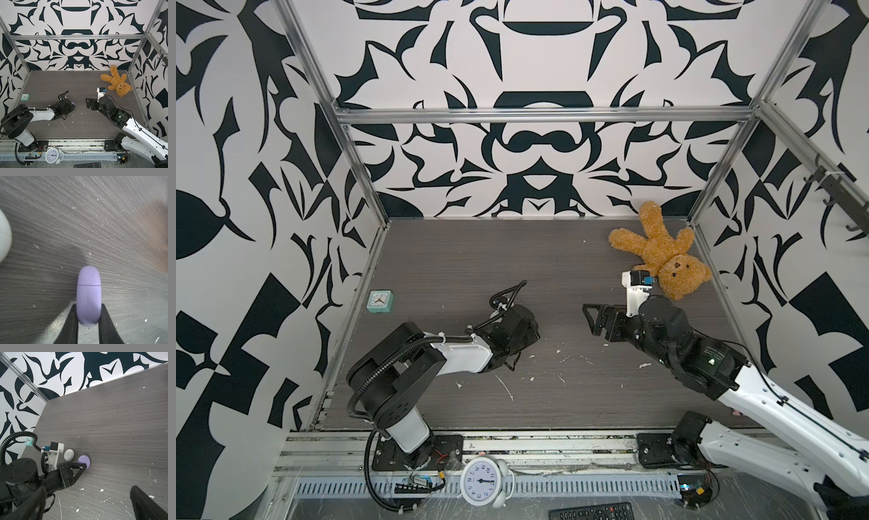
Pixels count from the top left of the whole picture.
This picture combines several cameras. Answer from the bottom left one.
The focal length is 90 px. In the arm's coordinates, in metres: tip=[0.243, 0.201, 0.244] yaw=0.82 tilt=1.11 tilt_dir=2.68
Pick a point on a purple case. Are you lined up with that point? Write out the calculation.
Purple case: pixel (84, 461)
Spot straight below the gripper: (129, 496)
Gap right in the image: about -0.127 m
Gap up in the image: about 0.108 m
Image right, in the arm's axes = (cos(yaw), sin(yaw)) = (cos(0.82), sin(0.82)) = (0.682, 0.731)
Image up, in the arm's axes = (-sin(yaw), cos(yaw)) = (-0.731, 0.682)
Move = gap right * image right + gap up * image up = -0.127 * (0.682, 0.731) + 0.108 * (-0.731, 0.682) = (-0.166, -0.019) m
Target = tip + move = (0.243, 0.201) + (-0.166, -0.019) = (0.077, 0.182) m
Distance to move = sqrt((-0.166)^2 + (-0.019)^2) = 0.167 m
Lined up (within 0.02 m)? 0.167 >= 0.02, so no
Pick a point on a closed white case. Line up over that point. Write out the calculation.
Closed white case: pixel (69, 455)
Spot straight below the gripper: (129, 496)
Gap right in the image: about -0.210 m
Gap up in the image: about 0.152 m
Image right, in the arm's axes = (cos(yaw), sin(yaw)) = (cos(0.82), sin(0.82)) = (0.682, 0.731)
Image up, in the arm's axes = (-sin(yaw), cos(yaw)) = (-0.731, 0.682)
Move = gap right * image right + gap up * image up = -0.210 * (0.682, 0.731) + 0.152 * (-0.731, 0.682) = (-0.254, -0.050) m
Target = tip + move = (0.243, 0.201) + (-0.254, -0.050) = (-0.011, 0.151) m
Distance to move = sqrt((-0.254)^2 + (-0.050)^2) = 0.259 m
Lined up before moving (within 0.02 m)? 0.259 >= 0.02, so no
